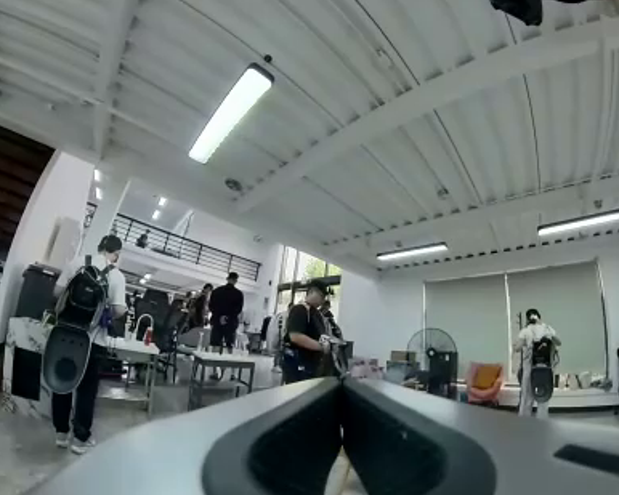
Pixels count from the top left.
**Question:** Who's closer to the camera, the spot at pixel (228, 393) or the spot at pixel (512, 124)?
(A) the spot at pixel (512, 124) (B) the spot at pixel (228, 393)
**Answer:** A

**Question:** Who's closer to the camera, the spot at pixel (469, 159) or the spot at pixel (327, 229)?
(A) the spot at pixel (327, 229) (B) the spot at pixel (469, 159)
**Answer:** B

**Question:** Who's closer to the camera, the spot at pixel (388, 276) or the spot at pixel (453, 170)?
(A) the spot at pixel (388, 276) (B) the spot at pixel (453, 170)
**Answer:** B

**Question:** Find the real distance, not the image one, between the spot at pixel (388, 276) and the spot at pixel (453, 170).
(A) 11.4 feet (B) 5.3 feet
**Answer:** A

